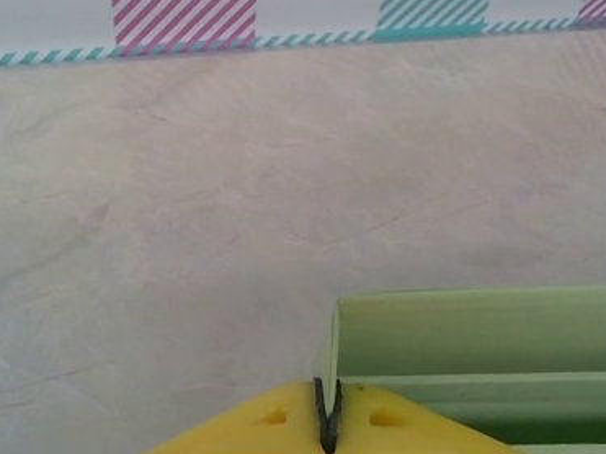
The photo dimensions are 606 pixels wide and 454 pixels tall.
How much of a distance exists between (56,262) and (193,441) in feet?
0.649

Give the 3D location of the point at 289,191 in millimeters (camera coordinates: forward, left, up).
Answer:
(297, 6, 17)

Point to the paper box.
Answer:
(598, 351)

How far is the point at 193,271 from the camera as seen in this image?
25.8cm

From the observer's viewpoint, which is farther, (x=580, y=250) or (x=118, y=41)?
(x=118, y=41)

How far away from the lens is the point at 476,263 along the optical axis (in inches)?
10.87

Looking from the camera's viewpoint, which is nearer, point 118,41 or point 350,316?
point 350,316

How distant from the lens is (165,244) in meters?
0.267

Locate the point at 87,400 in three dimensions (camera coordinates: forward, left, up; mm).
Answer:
(216, 70, -56)

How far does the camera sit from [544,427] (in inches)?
4.56

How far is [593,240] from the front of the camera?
0.294 metres

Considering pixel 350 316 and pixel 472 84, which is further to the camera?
pixel 472 84

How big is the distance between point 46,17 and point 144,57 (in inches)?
2.35

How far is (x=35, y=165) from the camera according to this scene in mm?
293

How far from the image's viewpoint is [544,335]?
4.59 inches

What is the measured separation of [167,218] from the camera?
278mm

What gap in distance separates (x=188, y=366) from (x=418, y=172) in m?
0.151

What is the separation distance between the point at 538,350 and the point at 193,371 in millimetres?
139
